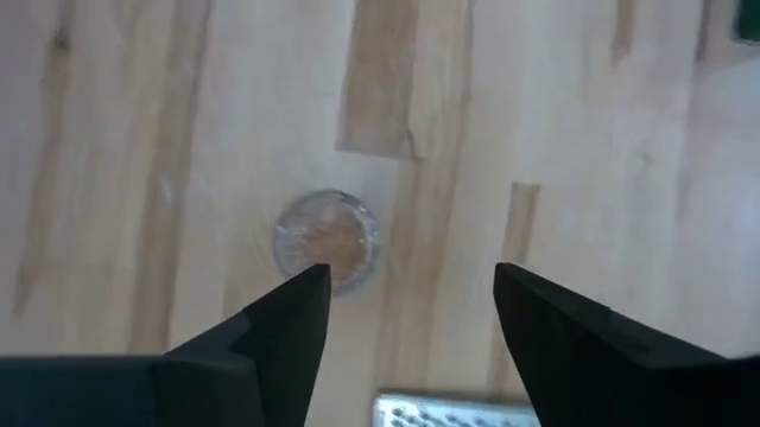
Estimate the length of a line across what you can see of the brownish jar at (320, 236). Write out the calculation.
Actual span ~ 5.2 cm
Endpoints: (276, 220), (376, 258)
Apparent span = sqrt((376 - 276)**2 + (258 - 220)**2) = 107 px
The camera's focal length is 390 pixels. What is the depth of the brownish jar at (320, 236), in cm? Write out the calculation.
Distance = focal length * actual span / apparent span = 390 * 5.2 / 107 = 19.0 cm
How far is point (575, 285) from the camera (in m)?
0.193
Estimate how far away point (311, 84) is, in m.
0.188
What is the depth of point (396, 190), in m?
0.190
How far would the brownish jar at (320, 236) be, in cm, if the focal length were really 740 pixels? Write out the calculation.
Distance = focal length * actual span / apparent span = 740 * 5.2 / 107 = 36.0 cm
